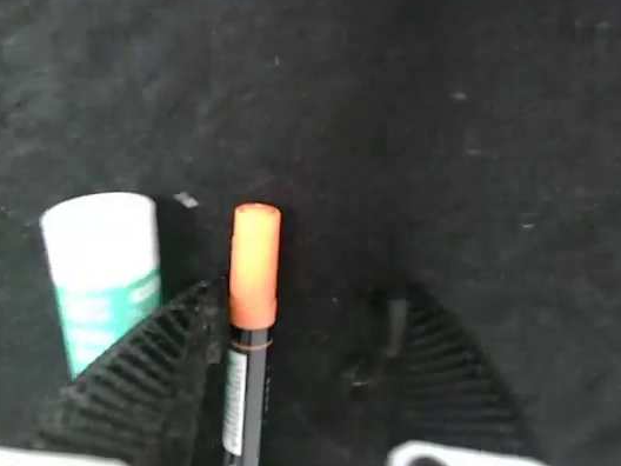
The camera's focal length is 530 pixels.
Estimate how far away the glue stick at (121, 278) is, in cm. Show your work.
Actual size ≈ 2.1 cm
Edge pixels: (54, 291), (160, 271)
Apparent size = √((160 - 54)² + (291 - 271)²) = 108 px
Distance from the camera = focal length · actual size / apparent size = 530 · 2.1 / 108 = 10.3 cm
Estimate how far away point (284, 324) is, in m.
0.126
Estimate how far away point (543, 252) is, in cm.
11.7
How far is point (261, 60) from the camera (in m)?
0.105
